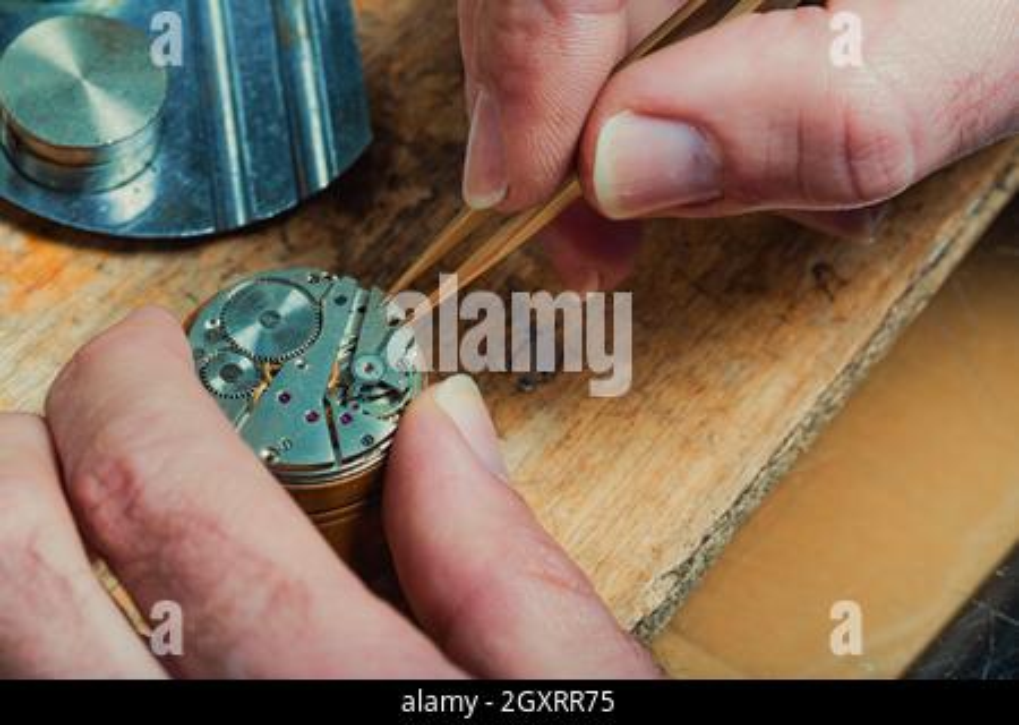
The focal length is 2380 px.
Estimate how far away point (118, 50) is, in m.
0.299
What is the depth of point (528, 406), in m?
0.290
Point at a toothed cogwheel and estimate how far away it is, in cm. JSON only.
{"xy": [272, 320], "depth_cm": 26.8}
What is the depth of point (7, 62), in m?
0.295
